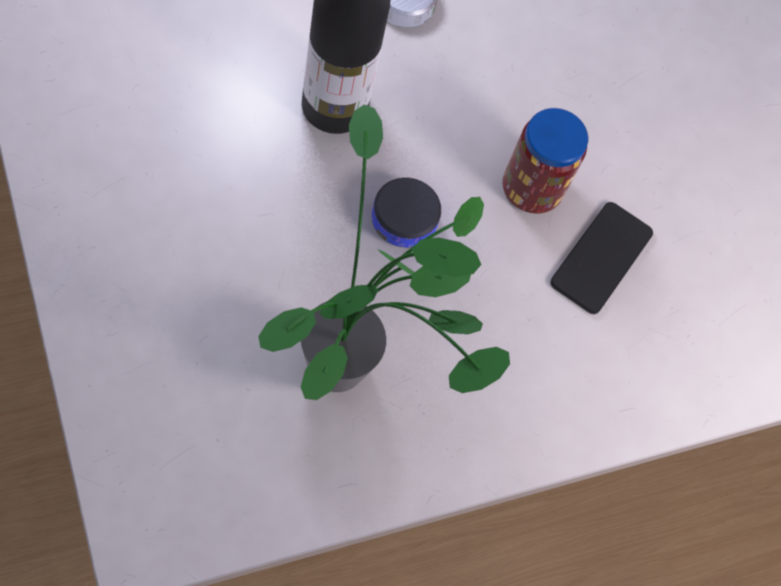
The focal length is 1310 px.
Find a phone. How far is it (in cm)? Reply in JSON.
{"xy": [601, 258], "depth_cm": 165.9}
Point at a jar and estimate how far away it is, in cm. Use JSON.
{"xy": [545, 160], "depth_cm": 156.2}
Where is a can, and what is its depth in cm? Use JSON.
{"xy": [406, 212], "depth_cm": 162.0}
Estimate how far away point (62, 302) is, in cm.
155.4
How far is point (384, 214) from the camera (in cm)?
161.5
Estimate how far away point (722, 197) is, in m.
1.727
